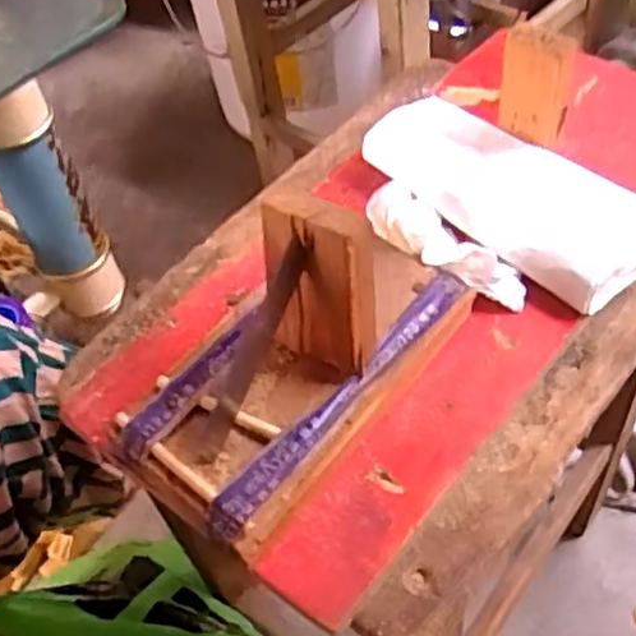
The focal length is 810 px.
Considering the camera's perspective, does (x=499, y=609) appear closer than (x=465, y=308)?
No

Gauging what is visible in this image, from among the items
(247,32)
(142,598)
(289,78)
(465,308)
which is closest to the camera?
(465,308)

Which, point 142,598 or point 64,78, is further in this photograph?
point 64,78

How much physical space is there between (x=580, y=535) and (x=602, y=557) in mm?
28

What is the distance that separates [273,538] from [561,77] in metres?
0.271

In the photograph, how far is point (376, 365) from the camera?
0.354 m

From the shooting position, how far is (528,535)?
0.567m

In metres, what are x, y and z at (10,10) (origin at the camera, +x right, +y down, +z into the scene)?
(-0.236, -0.237, 0.641)

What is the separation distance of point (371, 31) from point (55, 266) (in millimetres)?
487

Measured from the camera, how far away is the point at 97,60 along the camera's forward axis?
4.477ft

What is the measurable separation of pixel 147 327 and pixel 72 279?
0.471 m

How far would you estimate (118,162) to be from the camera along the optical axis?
123.2 cm

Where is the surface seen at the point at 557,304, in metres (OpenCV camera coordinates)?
(0.117, -0.007, 0.391)

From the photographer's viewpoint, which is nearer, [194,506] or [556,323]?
[194,506]

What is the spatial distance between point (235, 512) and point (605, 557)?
1.813 ft

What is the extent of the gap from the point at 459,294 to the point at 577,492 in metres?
0.280

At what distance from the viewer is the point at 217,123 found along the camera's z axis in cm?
120.7

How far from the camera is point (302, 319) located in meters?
0.357

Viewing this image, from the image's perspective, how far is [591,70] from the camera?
0.501 meters

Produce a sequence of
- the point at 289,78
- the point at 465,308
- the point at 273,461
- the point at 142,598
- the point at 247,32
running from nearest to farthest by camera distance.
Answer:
the point at 273,461, the point at 465,308, the point at 142,598, the point at 247,32, the point at 289,78

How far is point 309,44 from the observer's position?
1027mm

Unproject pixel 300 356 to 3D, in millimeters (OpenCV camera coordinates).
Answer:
(-8, 18, 366)

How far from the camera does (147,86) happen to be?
133.7 centimetres
